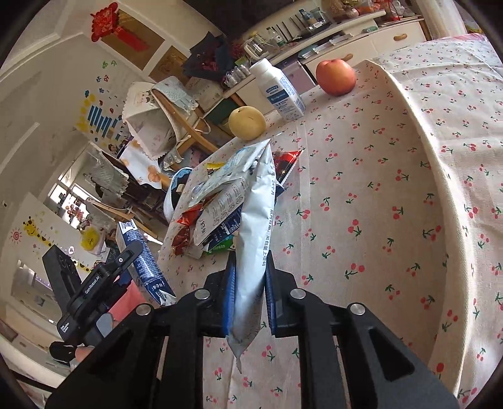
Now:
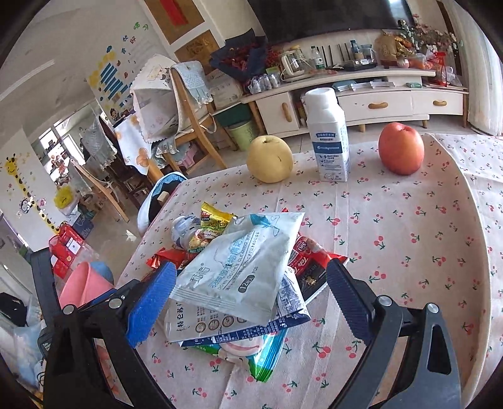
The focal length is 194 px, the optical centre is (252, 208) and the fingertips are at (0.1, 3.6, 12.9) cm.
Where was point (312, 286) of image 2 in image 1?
[283, 174]
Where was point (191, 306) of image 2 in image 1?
[209, 215]
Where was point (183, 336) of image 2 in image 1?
[206, 234]
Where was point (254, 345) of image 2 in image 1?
[254, 222]
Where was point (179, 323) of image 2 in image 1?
[202, 230]
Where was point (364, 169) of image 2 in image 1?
[316, 102]
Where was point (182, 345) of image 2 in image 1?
[208, 249]
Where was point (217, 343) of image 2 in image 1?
[230, 233]
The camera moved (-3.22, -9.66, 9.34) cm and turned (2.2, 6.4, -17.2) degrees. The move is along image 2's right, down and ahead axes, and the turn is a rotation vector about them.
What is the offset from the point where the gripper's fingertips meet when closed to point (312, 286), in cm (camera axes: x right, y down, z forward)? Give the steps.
Match in image 1: (283, 174)
Lens distortion: too large to triangulate
Depth by eye ≈ 15.7 cm
Right of the camera ≈ 5.3 cm
Down from the camera ≈ 6.9 cm
From the fingertips = (right, down, depth) - fingertips = (5.3, 6.9, 15.7) - (0.1, 3.6, 12.9) = (5.2, 3.3, 2.8) cm
Would the fingertips close on that exact spot? no
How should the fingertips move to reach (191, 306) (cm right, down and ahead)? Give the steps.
Match in image 1: (209, 215)
Lens distortion: too large to triangulate
Depth by eye ≈ 16.4 cm
Right of the camera ≈ -5.9 cm
Down from the camera ≈ 9.5 cm
From the fingertips = (right, down, depth) - fingertips = (-5.9, 9.5, 16.4) - (0.1, 3.6, 12.9) = (-6.0, 5.9, 3.5) cm
Would the fingertips close on that exact spot? no
